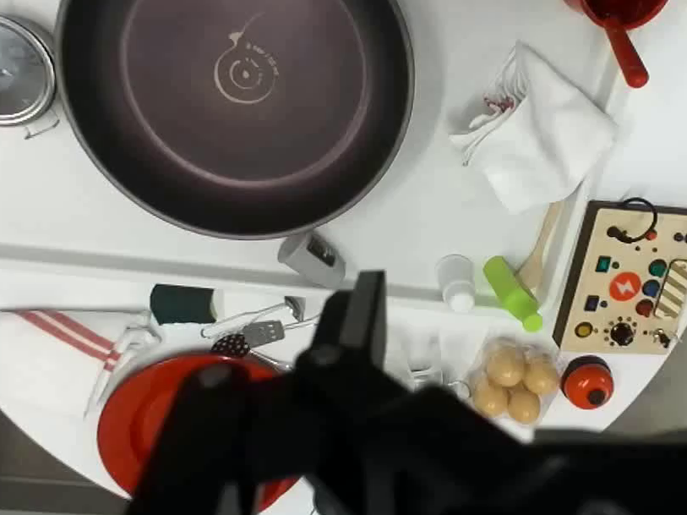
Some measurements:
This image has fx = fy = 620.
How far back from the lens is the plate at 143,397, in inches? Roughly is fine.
Approximately 29 inches
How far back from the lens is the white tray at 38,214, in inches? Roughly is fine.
Approximately 25 inches
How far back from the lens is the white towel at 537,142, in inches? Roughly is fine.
Approximately 25 inches
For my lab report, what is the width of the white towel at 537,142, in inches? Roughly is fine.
Approximately 5 inches
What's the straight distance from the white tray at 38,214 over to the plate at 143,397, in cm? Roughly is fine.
Approximately 24 centimeters
